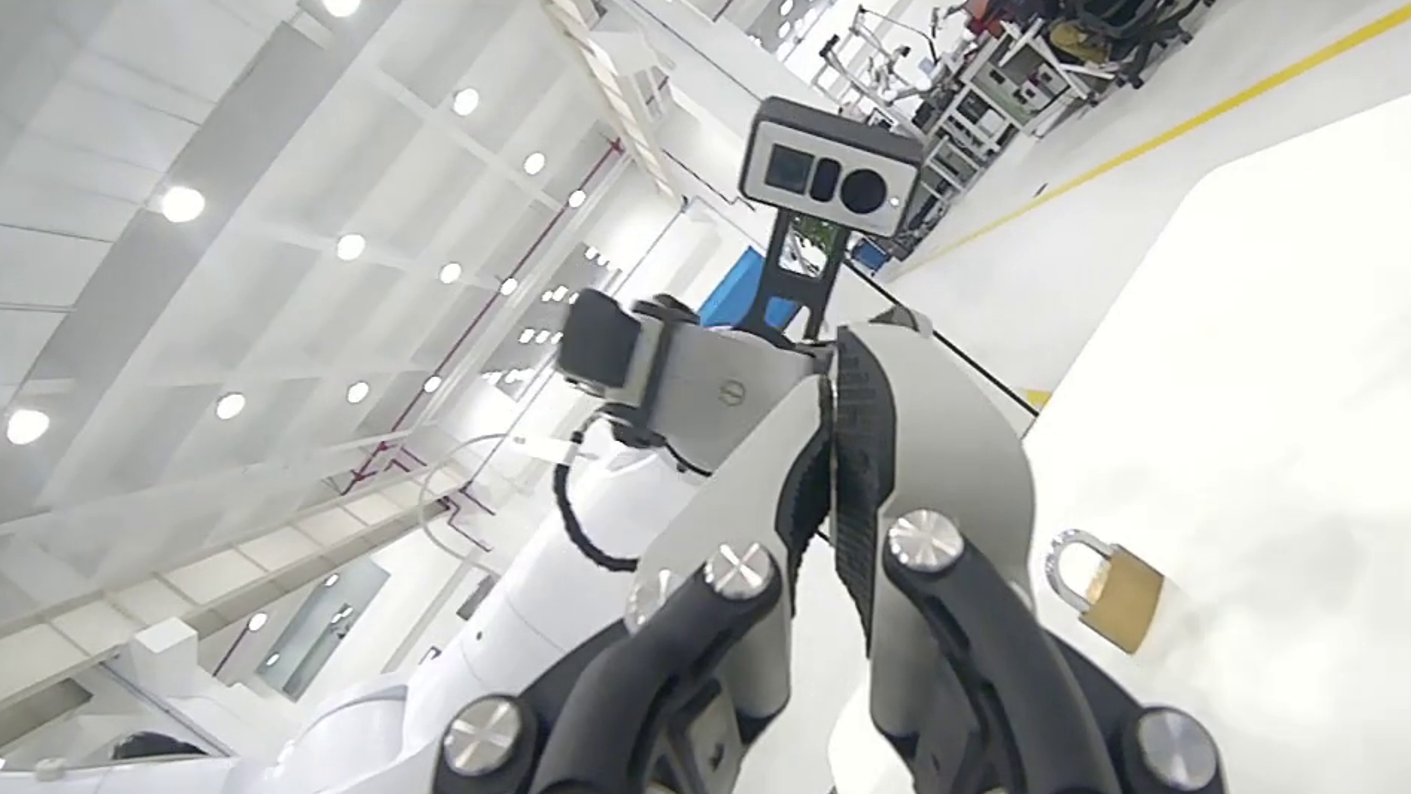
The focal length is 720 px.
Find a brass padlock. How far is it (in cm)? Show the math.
Pixel: (1118, 604)
Opposite edges: (1080, 616), (1126, 548)
Size in the image = sqrt((1126 - 1080)^2 + (616 - 548)^2) = 82 px
Physical size: about 4.2 cm
Depth = focal length * physical size / size in the image = 720 * 4.2 / 82 = 36.9 cm
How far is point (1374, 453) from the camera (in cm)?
29.6
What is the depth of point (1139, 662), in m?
0.34
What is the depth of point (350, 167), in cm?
396.8
